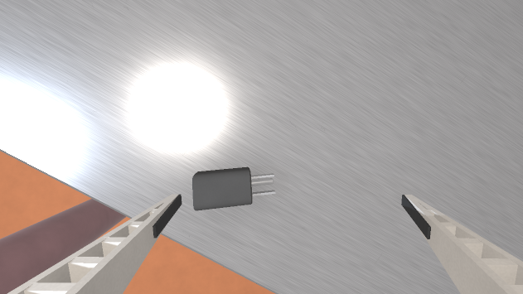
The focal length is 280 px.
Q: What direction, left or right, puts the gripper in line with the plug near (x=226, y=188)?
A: Left.
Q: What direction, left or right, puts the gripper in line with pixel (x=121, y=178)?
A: Left.
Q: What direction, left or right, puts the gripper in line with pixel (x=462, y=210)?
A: Right.
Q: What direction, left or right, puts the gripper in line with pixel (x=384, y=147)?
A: Right.
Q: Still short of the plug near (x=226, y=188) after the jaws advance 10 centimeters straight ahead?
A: No.
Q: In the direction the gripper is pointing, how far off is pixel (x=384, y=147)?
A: 12.2 centimeters.
